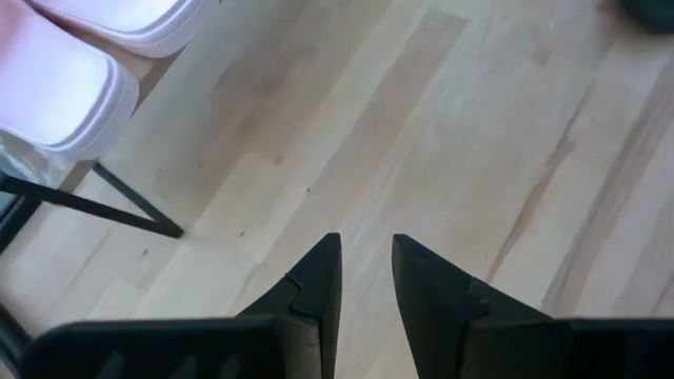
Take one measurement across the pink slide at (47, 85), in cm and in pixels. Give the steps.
Real span ≈ 7.8 cm
Endpoints: (17, 135), (77, 39)
Span in pixels = √((77 − 17)² + (135 − 39)²) = 113 px
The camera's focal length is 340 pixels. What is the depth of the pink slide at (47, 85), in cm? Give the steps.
Depth = focal length × real span / span in pixels = 340 × 7.8 / 113 = 23.5 cm
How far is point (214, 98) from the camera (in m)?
0.429
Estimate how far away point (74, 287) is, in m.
0.393
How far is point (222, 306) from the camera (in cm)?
34.9
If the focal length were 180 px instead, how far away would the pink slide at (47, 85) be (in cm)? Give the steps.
Depth = focal length × real span / span in pixels = 180 × 7.8 / 113 = 12.4 cm
